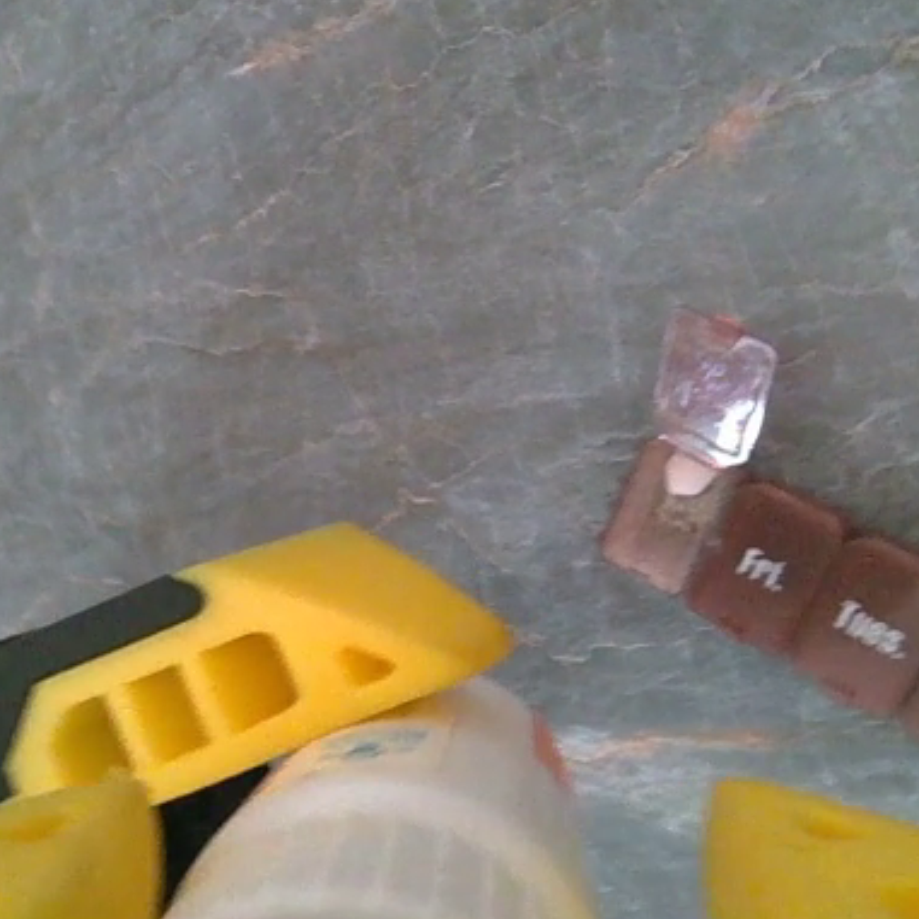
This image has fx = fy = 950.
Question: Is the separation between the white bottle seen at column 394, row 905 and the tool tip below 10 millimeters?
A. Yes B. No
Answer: B.

